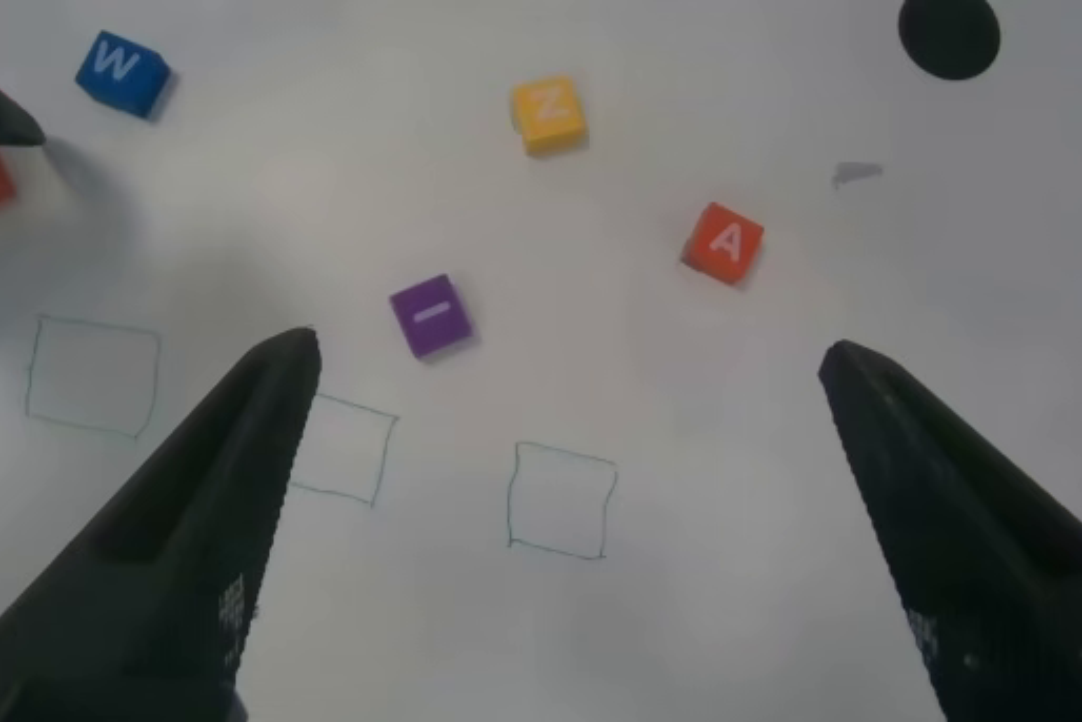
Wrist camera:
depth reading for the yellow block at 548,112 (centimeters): 33.7
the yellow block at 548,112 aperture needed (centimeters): 3.6
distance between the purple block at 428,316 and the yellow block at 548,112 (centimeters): 11.9
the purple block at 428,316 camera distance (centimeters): 32.0
